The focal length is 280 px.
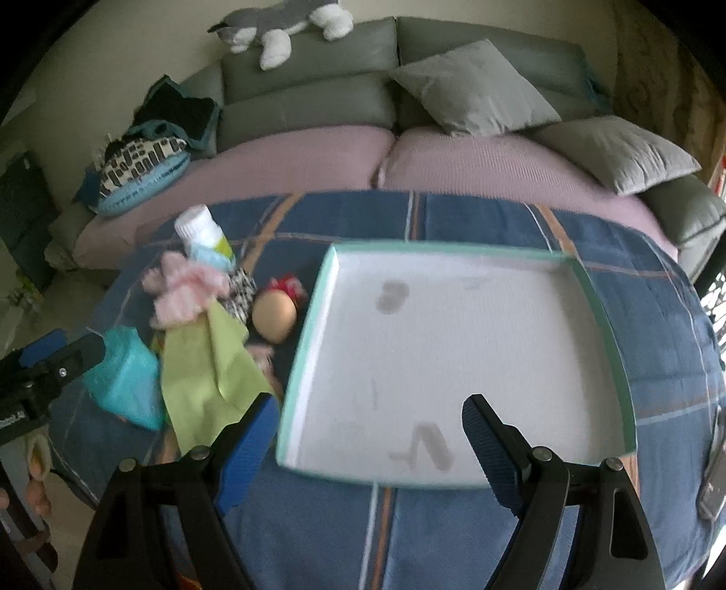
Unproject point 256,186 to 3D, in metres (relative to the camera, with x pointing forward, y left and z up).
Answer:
(0.546, 0.252, 0.302)

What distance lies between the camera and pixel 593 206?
15.46 inches

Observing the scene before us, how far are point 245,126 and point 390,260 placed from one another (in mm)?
1052

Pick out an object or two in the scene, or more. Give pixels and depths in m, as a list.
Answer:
- green cloth [204, 363]: 0.229 m

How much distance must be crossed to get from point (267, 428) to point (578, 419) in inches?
9.55

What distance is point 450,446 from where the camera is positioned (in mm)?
192

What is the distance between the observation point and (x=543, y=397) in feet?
0.66

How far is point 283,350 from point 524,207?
422 mm

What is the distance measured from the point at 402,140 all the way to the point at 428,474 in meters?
0.83

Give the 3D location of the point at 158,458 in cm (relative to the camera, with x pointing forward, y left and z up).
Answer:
(19.6, 21.0, -13.9)

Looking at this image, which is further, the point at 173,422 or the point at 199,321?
the point at 199,321

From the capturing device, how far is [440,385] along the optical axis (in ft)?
0.74

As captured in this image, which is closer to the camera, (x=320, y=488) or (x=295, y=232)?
(x=320, y=488)

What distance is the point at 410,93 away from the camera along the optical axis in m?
0.67

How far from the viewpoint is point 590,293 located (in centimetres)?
23.4

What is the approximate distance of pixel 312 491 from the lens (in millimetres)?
180

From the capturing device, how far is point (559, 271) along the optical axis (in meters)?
0.28

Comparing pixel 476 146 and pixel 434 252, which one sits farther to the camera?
pixel 476 146
